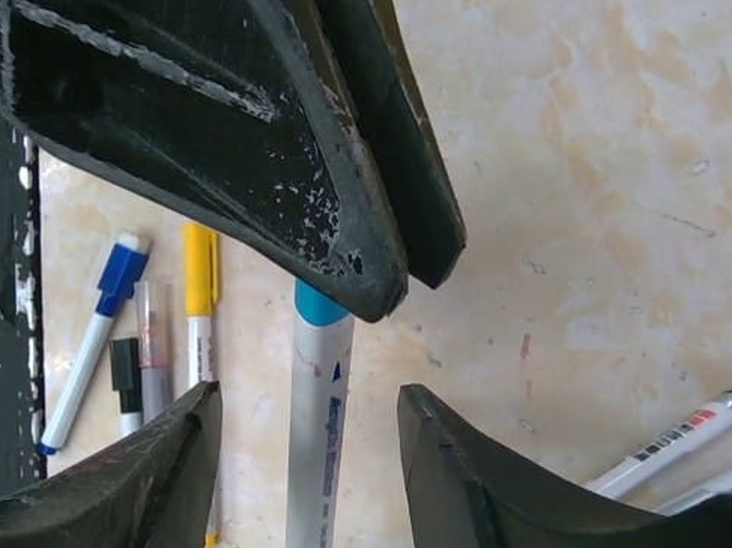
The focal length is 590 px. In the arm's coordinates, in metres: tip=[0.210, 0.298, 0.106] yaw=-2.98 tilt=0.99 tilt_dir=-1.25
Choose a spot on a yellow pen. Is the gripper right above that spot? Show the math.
Yellow pen: pixel (200, 272)
Spot straight below the gripper: (312, 395)
Error right in the image ≈ -0.074 m
Error up in the image ≈ 0.050 m
Image right, in the arm's axes = (cos(yaw), sin(yaw)) = (cos(-2.98), sin(-2.98)) = (-0.987, -0.161)
Image up, in the arm's axes = (-sin(yaw), cos(yaw)) = (0.161, -0.987)
Move = error right × image right + error up × image up = -0.074 × (-0.987, -0.161) + 0.050 × (0.161, -0.987) = (0.081, -0.037) m
Goal = tip + move = (0.210, 0.298) + (0.081, -0.037) = (0.291, 0.261) m
Length of the move = √(0.081² + (-0.037)²) = 0.089 m
Lined up (within 0.02 m)? 0.089 ≥ 0.02, so no
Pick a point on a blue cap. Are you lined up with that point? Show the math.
Blue cap: pixel (119, 272)
Spot straight below the gripper: (312, 395)
Error right in the image ≈ -0.113 m
Error up in the image ≈ 0.051 m
Image right, in the arm's axes = (cos(yaw), sin(yaw)) = (cos(-2.98), sin(-2.98)) = (-0.987, -0.161)
Image up, in the arm's axes = (-sin(yaw), cos(yaw)) = (0.161, -0.987)
Move = error right × image right + error up × image up = -0.113 × (-0.987, -0.161) + 0.051 × (0.161, -0.987) = (0.120, -0.032) m
Goal = tip + move = (0.210, 0.298) + (0.120, -0.032) = (0.330, 0.266) m
Length of the move = √(0.120² + (-0.032)²) = 0.124 m
Lined up (within 0.02 m)? 0.124 ≥ 0.02, so no
